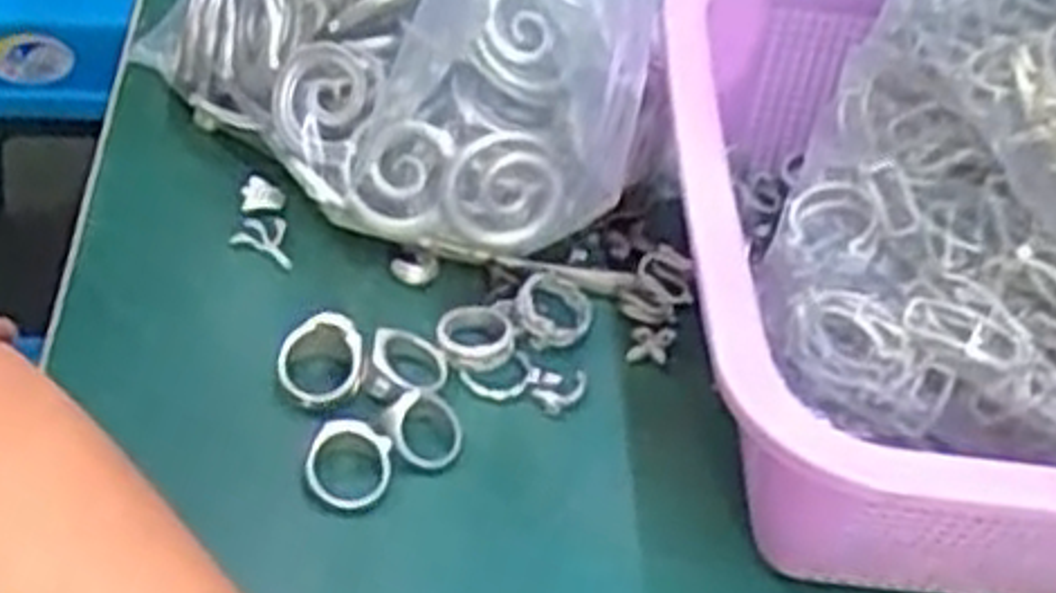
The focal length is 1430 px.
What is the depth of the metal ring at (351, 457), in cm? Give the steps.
Edge pixels: (348, 417), (348, 516)
True size ≈ 2.7 cm
Size in pixels = 516 − 417 = 99 px
Depth = focal length × true size ÷ size in pixels = 1430 × 2.7 ÷ 99 = 39.0 cm
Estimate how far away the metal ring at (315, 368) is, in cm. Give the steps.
Edge pixels: (321, 312), (321, 412)
True size ≈ 2.9 cm
Size in pixels = 412 − 312 = 100 px
Depth = focal length × true size ÷ size in pixels = 1430 × 2.9 ÷ 100 = 41.5 cm
